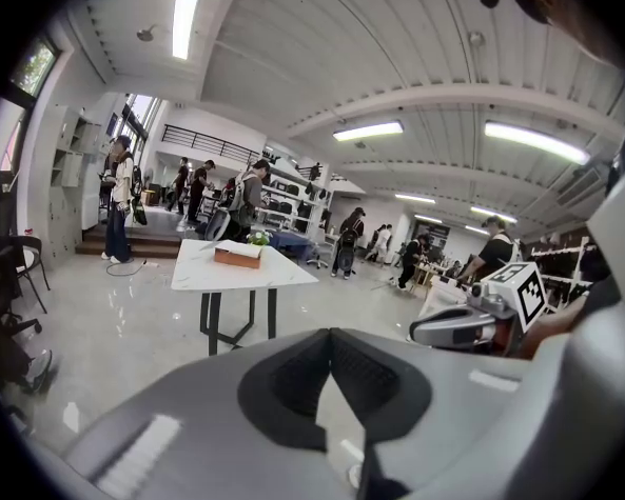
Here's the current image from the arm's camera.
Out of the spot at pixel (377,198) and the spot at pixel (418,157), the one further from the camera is the spot at pixel (377,198).
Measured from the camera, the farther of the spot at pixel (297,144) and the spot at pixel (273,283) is the spot at pixel (297,144).
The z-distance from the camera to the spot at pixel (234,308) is 1.53 m.
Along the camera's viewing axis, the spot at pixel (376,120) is 2.02 m out.
